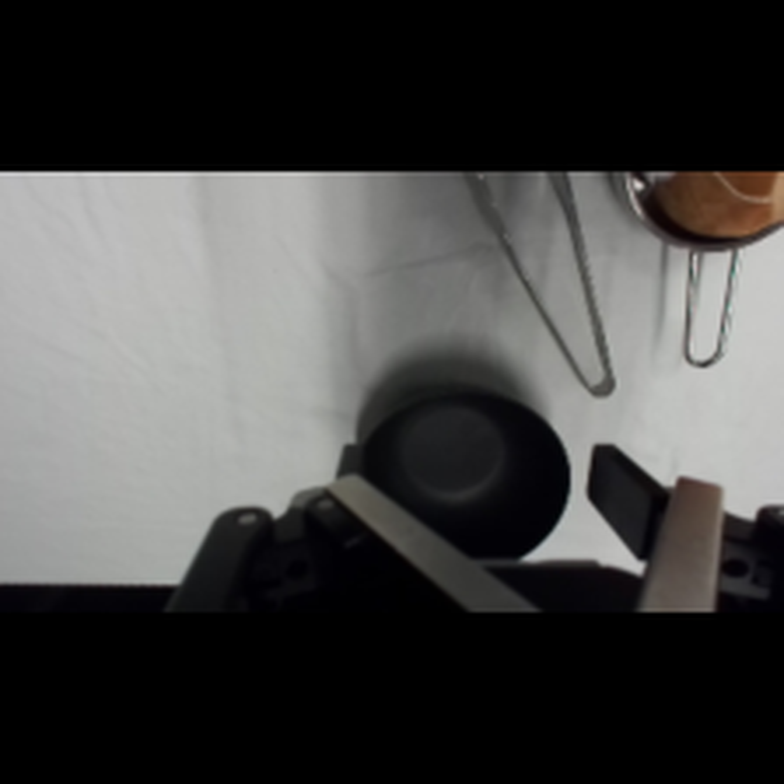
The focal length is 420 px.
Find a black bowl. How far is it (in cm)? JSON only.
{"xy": [488, 474], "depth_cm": 39.7}
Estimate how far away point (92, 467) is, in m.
0.414
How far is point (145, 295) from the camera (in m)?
0.348
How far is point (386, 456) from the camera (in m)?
0.383
